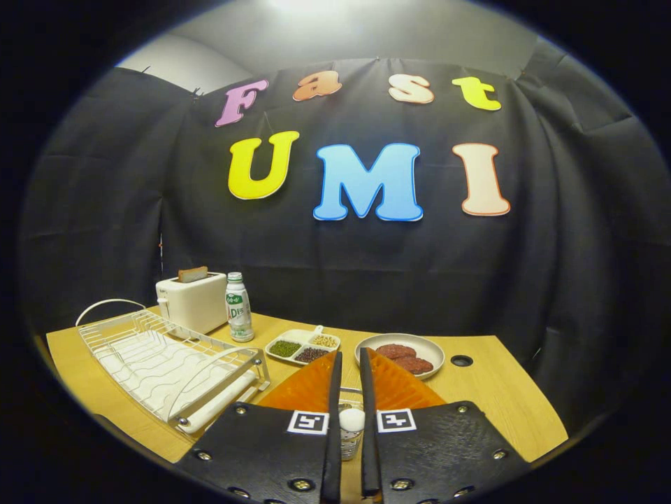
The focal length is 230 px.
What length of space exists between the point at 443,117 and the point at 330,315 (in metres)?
0.887

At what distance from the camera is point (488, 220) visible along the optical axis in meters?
0.584

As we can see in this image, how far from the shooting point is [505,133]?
1.800 feet

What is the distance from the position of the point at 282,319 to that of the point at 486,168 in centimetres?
86.5

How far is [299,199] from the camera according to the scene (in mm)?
729

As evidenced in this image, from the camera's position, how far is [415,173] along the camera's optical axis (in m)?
0.648

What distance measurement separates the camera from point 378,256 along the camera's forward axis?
2.215 ft

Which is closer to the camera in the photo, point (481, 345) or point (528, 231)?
point (481, 345)

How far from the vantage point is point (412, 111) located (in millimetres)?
647

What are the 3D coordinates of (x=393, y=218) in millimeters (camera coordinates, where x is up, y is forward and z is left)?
(115, 664, -173)

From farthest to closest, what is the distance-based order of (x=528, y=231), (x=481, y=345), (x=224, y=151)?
(x=224, y=151) > (x=528, y=231) > (x=481, y=345)

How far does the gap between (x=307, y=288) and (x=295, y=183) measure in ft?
1.319

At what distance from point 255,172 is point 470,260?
80.2cm

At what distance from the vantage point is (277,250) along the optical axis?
0.744m

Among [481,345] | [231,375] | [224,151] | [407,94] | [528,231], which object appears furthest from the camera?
[224,151]

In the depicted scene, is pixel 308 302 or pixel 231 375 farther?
pixel 308 302

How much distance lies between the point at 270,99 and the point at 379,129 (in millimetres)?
549

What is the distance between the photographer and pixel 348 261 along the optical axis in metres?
0.696

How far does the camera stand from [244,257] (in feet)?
2.520

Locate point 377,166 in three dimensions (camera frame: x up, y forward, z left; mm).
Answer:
(311, 675, -127)

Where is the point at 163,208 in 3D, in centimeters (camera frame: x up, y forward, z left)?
(24.9, 85.6, 83.4)

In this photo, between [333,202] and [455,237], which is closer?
[455,237]

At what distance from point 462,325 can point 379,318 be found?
27.0 cm
